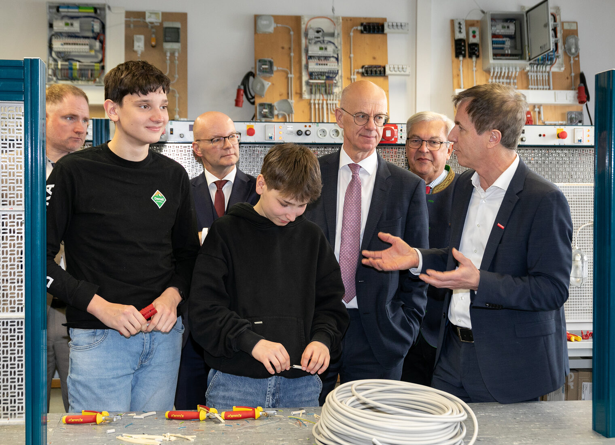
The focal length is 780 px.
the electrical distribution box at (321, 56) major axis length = 0.5 m
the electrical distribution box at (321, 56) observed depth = 4.9 m
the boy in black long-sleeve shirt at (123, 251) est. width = 0.4 m
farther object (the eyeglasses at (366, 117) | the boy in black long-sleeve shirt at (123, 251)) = the eyeglasses
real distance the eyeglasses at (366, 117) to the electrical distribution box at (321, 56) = 2.4 m
